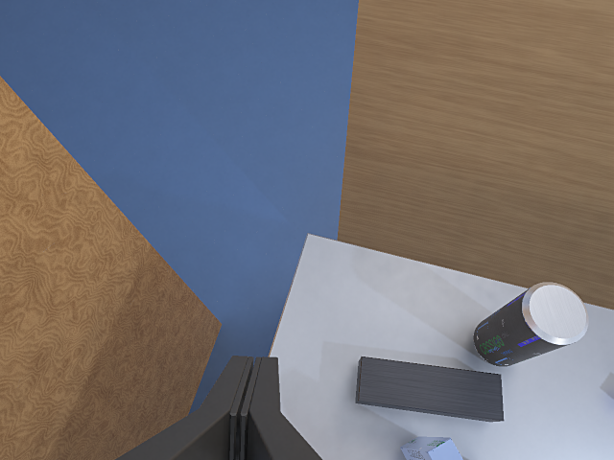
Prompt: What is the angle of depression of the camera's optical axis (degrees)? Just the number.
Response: 64

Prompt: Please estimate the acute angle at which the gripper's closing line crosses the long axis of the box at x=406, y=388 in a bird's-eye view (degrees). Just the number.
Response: 6

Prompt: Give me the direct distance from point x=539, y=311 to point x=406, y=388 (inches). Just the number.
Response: 6

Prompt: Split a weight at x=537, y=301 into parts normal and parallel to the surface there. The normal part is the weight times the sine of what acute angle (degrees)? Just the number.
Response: 90

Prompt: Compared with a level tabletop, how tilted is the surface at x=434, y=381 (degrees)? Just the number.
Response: 0

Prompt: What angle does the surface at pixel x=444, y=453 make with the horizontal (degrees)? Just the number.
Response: 0

